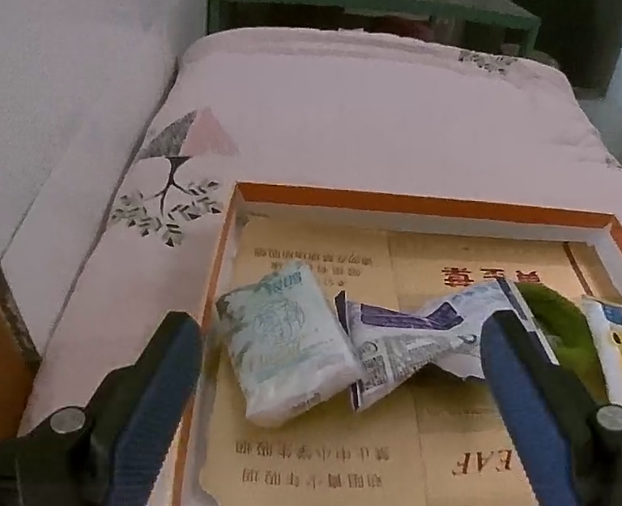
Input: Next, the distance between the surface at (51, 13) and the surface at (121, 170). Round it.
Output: 20cm
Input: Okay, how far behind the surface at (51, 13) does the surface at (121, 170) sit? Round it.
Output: 18cm
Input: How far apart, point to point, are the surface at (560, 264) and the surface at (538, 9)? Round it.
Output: 204cm
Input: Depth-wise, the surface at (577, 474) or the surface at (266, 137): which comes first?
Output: the surface at (577, 474)
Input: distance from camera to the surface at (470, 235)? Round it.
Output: 36cm
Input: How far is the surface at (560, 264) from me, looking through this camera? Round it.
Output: 34cm
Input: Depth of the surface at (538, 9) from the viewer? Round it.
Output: 187cm
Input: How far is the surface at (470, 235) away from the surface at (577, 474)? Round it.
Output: 31cm
